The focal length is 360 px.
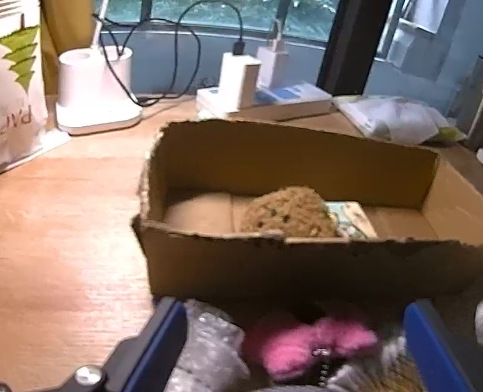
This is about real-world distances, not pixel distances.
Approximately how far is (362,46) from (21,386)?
64.9cm

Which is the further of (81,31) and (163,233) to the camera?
(81,31)

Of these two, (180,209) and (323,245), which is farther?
(180,209)

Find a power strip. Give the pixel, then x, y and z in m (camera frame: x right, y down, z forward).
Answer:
(267, 100), at (0.031, -0.123, 0.448)

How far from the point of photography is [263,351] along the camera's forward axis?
176mm

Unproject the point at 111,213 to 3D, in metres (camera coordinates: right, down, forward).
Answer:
(-0.108, 0.013, 0.281)

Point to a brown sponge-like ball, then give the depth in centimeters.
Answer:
[288, 218], 22.9 centimeters

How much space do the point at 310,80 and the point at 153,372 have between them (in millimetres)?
683

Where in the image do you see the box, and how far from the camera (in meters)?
[296, 269], 0.206 meters

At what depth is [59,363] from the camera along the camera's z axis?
173 mm

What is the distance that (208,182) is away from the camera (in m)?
0.312

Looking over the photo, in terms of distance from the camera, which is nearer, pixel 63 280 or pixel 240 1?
pixel 63 280

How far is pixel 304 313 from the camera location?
0.194 meters

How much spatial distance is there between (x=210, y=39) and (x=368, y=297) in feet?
1.644

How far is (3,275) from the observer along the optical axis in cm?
21.1

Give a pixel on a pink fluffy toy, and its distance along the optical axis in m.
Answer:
(312, 341), 0.176 m

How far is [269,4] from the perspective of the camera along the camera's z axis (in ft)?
1.863

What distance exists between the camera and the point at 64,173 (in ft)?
1.031

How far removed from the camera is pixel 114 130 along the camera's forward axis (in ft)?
1.279

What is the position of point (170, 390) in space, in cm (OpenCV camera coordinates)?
(-3.6, 8.9, 14.6)

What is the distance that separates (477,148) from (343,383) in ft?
1.668
